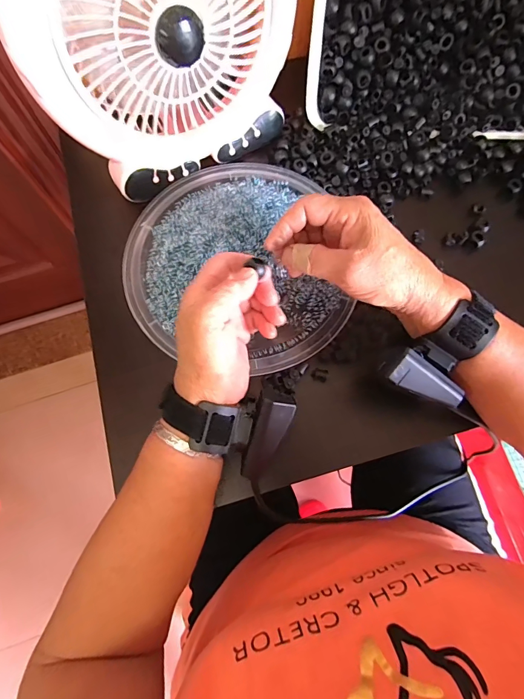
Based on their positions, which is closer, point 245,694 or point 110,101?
point 245,694

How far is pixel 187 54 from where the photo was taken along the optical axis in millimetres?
301

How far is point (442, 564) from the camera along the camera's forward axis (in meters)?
0.245

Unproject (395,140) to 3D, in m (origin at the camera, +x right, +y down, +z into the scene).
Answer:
(0.149, -0.232, 0.409)

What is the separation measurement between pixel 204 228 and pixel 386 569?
0.318 meters

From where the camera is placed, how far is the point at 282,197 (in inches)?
15.22

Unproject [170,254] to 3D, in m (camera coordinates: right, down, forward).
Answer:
(-0.091, -0.094, 0.365)

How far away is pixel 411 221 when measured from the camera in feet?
1.342

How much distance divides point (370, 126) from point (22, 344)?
1.184m

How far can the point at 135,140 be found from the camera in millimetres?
356

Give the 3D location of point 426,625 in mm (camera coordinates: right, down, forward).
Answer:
(95, 159, 212)

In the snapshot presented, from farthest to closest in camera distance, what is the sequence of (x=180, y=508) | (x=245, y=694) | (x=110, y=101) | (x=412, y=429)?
1. (x=412, y=429)
2. (x=110, y=101)
3. (x=180, y=508)
4. (x=245, y=694)

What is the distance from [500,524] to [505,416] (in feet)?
1.328

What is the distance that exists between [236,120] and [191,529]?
396mm

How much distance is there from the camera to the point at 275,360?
35.0cm

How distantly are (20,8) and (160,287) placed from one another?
214 millimetres

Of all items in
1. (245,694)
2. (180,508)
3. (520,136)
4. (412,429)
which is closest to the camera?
(245,694)

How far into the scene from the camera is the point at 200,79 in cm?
33.6

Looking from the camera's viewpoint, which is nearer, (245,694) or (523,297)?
(245,694)

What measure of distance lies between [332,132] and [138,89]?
0.212 metres

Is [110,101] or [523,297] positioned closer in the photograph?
[110,101]

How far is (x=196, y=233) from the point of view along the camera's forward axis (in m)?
0.349

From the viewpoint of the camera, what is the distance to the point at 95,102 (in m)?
0.314
